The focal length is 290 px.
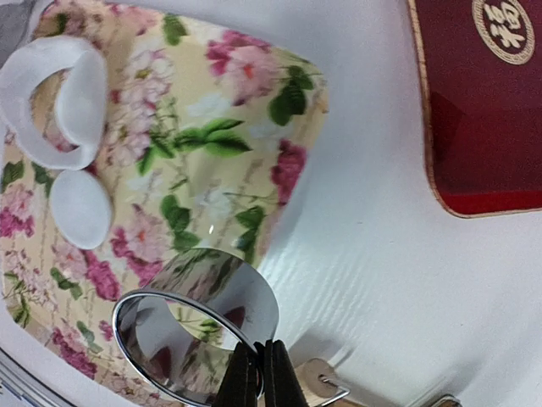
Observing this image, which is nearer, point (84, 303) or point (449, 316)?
point (449, 316)

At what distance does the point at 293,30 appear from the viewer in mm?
142

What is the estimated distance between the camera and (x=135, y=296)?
0.088 meters

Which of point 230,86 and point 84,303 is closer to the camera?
point 230,86

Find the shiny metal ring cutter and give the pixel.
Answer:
[199,326]

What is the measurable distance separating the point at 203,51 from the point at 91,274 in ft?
0.562

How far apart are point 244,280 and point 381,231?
0.317 ft

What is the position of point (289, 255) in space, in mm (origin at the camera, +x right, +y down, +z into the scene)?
(15, 31, 171)

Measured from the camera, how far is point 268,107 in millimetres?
151

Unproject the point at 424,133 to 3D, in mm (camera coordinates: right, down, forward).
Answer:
(88, -39, 141)

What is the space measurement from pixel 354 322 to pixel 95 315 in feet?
0.647

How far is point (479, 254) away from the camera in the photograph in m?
0.158

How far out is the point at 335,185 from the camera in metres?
0.159

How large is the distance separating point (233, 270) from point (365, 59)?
0.129 m

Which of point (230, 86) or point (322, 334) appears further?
point (322, 334)

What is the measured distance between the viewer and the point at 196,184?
164mm

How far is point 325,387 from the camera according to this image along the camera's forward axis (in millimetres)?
154

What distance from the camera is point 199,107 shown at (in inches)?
6.06
